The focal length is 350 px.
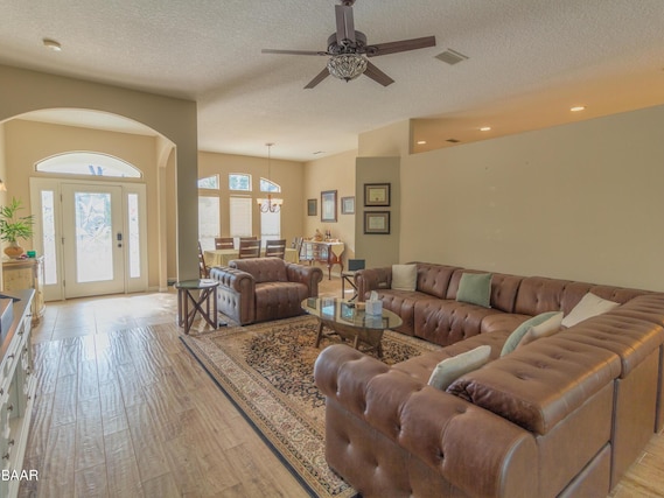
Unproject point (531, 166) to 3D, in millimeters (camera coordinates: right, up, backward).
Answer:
(2246, 937, -4005)

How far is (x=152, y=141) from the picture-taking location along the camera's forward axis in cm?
638

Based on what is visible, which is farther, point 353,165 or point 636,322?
point 353,165

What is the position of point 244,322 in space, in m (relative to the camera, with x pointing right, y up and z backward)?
(-1.13, -0.94, -4.39)

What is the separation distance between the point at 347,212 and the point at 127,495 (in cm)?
691

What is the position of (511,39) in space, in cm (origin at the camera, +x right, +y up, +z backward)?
(149, 175, -295)

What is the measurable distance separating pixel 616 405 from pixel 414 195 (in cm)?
394

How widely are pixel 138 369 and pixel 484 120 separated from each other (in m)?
5.63

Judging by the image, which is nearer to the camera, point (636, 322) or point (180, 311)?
point (636, 322)

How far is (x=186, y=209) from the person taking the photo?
4516 millimetres

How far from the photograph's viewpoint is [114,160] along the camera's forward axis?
238 inches

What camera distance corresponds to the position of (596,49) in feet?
10.2

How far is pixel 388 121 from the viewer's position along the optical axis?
554cm

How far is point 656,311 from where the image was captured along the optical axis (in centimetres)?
238

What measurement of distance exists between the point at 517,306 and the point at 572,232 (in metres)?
0.96

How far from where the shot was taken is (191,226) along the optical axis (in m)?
4.57

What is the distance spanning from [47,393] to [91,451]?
1.04 metres

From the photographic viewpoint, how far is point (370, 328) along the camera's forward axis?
10.1 ft

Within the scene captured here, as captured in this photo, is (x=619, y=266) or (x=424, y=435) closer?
(x=424, y=435)

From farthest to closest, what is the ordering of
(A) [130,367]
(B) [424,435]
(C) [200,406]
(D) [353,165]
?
(D) [353,165] → (A) [130,367] → (C) [200,406] → (B) [424,435]

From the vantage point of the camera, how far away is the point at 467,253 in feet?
15.4

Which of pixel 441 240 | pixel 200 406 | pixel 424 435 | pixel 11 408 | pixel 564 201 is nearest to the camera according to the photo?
pixel 424 435

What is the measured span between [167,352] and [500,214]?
163 inches
